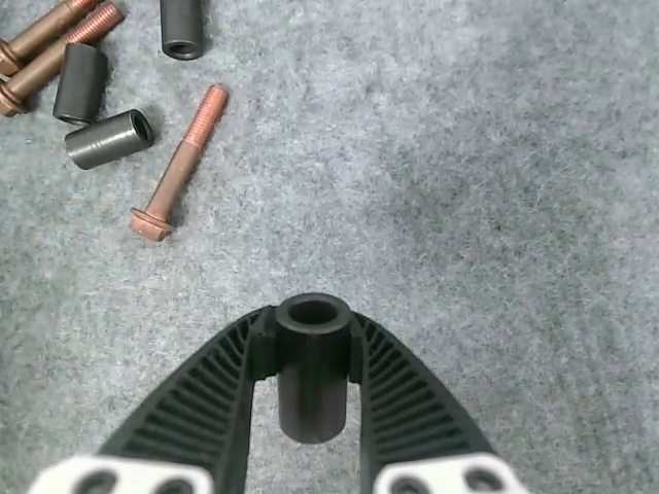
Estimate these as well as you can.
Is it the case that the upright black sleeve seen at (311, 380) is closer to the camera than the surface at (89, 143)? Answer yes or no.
yes
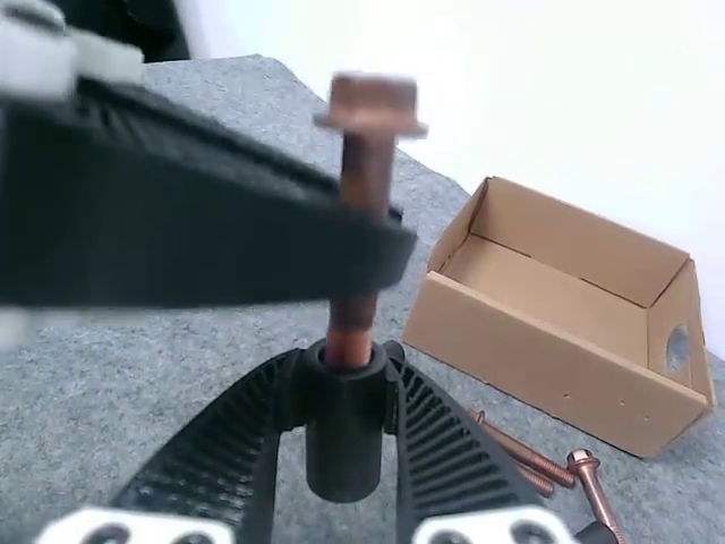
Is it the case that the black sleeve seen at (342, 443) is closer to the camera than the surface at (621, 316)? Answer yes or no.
yes
